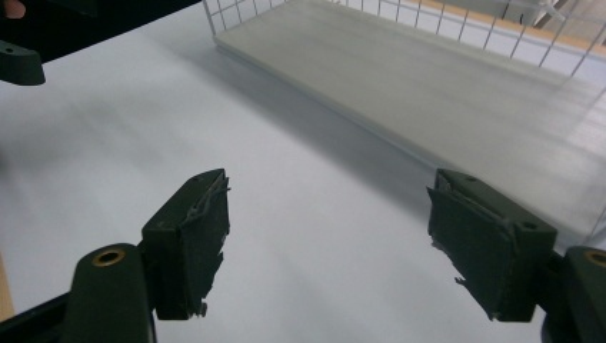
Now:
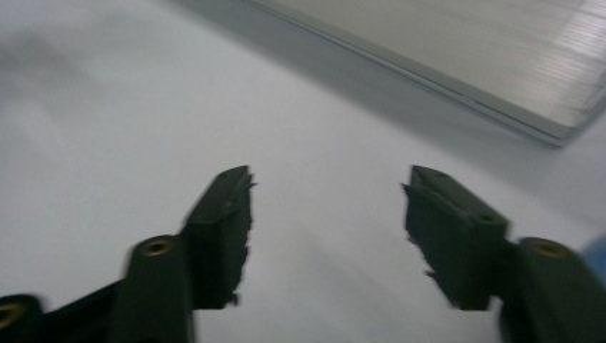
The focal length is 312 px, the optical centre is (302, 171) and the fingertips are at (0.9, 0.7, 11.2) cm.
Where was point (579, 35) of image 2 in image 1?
[593, 133]
